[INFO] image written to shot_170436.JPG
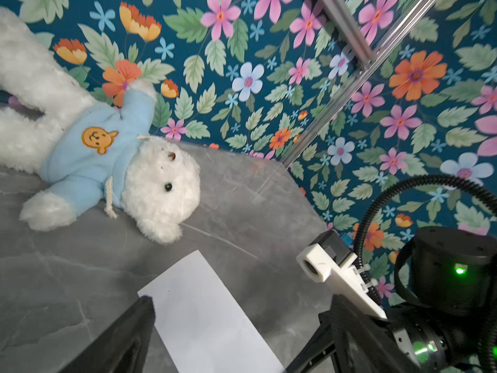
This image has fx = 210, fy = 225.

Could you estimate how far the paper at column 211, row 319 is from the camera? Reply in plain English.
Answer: Along the camera's viewing axis, the paper at column 211, row 319 is 20.0 centimetres out.
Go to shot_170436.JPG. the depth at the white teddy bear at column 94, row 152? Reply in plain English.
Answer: Along the camera's viewing axis, the white teddy bear at column 94, row 152 is 25.0 centimetres out.
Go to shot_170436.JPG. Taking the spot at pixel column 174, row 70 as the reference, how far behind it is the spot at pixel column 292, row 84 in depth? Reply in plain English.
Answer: The spot at pixel column 292, row 84 is more remote from the camera than the spot at pixel column 174, row 70 by 16.8 centimetres.
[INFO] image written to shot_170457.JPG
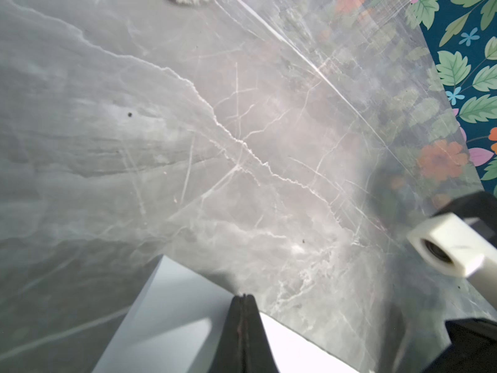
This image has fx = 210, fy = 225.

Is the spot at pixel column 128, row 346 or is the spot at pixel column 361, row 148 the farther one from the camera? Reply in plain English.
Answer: In this photo, of the spot at pixel column 128, row 346 and the spot at pixel column 361, row 148, the more distant one is the spot at pixel column 361, row 148.
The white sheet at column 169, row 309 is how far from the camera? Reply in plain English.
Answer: From the lens, the white sheet at column 169, row 309 is about 8.5 centimetres away.
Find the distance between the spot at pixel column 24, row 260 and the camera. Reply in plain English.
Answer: In this image, the depth of the spot at pixel column 24, row 260 is roughly 6.8 centimetres.
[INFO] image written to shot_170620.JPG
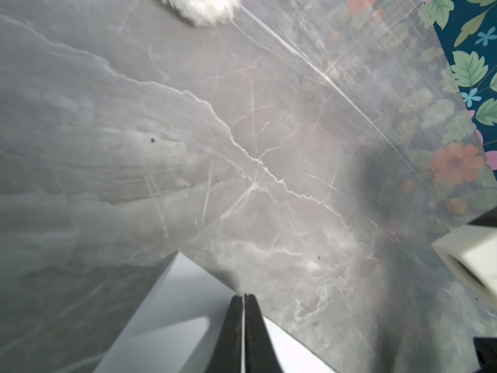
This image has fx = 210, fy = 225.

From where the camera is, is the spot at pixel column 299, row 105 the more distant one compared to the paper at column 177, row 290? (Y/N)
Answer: Y
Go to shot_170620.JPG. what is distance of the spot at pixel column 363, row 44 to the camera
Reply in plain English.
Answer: Seen from the camera, the spot at pixel column 363, row 44 lies at a depth of 25.3 centimetres.
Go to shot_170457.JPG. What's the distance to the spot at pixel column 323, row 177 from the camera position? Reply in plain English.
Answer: The spot at pixel column 323, row 177 appears at a camera distance of 15.7 centimetres.
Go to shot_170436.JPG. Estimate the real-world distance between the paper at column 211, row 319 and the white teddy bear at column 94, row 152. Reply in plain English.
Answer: The distance of the paper at column 211, row 319 from the white teddy bear at column 94, row 152 is about 22.5 centimetres.
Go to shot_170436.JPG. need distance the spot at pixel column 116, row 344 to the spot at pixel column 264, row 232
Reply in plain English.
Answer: The vector from the spot at pixel column 116, row 344 to the spot at pixel column 264, row 232 has a length of 42.2 centimetres.
